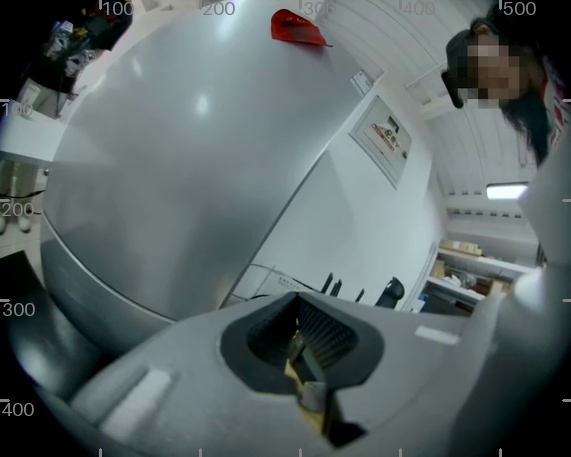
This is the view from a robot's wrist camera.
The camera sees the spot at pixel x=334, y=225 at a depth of 0.599 m.
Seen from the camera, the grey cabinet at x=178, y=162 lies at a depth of 0.158 m.
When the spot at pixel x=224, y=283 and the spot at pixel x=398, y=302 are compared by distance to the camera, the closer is the spot at pixel x=224, y=283.
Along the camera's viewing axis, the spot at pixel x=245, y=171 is 0.203 m out.
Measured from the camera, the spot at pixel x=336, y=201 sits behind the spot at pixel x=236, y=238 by 0.369 m.
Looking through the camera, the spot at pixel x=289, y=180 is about 0.236 m away.
